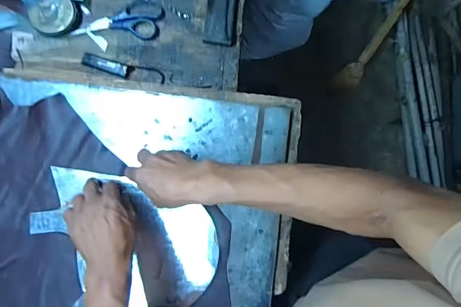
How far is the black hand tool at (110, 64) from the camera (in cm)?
57.0
